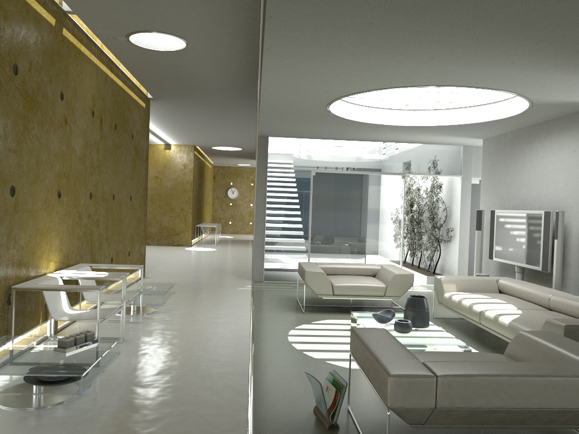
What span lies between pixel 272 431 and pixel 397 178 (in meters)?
6.98

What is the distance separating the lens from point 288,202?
9340 mm

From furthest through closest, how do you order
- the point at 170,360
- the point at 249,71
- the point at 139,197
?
the point at 139,197, the point at 249,71, the point at 170,360

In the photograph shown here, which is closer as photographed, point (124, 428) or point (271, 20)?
point (124, 428)

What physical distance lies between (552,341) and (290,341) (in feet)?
8.62

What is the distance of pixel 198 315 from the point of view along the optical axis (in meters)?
6.29

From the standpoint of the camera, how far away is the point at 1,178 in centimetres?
395

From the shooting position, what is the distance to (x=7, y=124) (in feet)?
13.2

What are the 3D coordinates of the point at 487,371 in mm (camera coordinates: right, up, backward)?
(1027, -801, -2598)

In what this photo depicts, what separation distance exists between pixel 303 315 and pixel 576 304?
3.11m

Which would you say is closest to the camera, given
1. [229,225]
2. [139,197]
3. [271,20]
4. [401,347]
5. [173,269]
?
[401,347]

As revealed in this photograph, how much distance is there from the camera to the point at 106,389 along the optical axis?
3.72 metres

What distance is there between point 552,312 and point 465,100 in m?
3.25

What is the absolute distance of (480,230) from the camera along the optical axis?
8160mm

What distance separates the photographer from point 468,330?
235 inches

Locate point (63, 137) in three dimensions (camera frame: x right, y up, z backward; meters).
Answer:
(-2.34, 0.82, -5.20)

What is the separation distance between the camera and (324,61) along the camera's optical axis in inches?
175

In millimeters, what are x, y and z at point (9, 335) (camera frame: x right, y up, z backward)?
(-2215, -943, -3972)

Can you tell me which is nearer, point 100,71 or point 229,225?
point 100,71

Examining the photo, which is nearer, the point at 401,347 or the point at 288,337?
the point at 401,347

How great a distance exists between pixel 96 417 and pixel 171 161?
1358cm

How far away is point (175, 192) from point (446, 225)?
30.2 ft

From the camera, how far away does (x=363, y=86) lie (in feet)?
17.3
